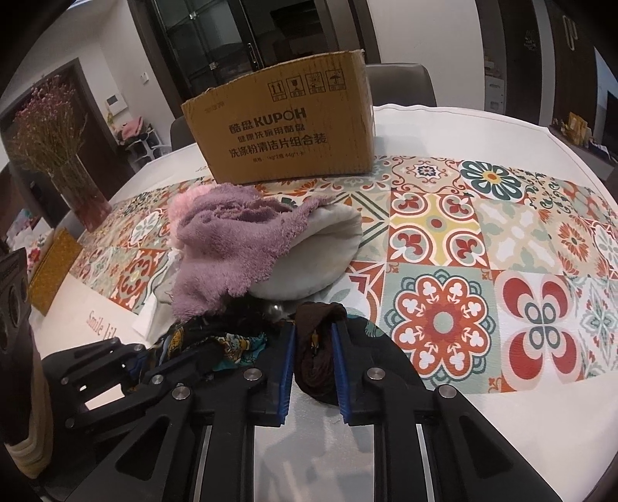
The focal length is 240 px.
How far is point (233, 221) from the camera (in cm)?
15.4
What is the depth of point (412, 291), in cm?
16.4
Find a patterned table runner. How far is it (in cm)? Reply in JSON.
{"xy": [444, 239], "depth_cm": 18.5}
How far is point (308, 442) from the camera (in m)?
0.12
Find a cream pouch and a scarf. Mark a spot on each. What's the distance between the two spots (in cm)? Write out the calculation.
Cream pouch: at (321, 255), depth ≈ 17.0 cm
Scarf: at (216, 344), depth ≈ 12.9 cm
Gap in the image plane ≈ 8.3 cm
Depth gap = 17.0 - 12.9 = 4.1 cm
Total distance = sqrt(gap in the image plane^2 + depth gap^2) = sqrt(8.3^2 + 4.1^2) = 9.3 cm
